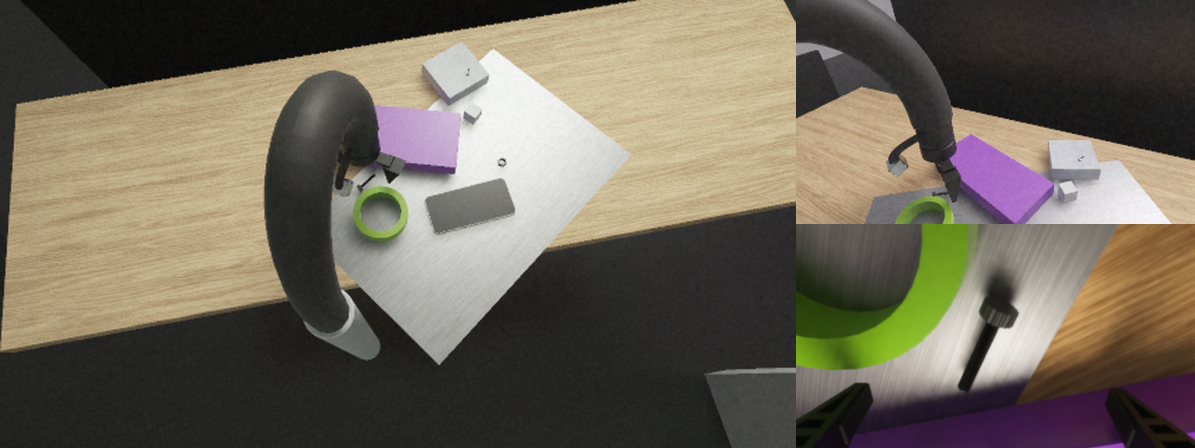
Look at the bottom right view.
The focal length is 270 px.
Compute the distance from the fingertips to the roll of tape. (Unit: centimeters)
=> The straight-line distance between the gripper tips and the roll of tape is 7.4 centimetres.
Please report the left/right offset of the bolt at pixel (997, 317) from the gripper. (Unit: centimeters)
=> The left/right displacement of the bolt at pixel (997, 317) relative to the tool tip is 0.3 centimetres to the right.
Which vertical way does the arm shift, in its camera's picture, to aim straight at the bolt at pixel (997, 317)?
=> As shown by the wrist cam, the gripper reaches the bolt at pixel (997, 317) in aim by moving up.
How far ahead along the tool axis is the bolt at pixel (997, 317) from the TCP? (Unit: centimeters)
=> The fingertips would draw level with the bolt at pixel (997, 317) after a forward move of 0.7 centimetres.
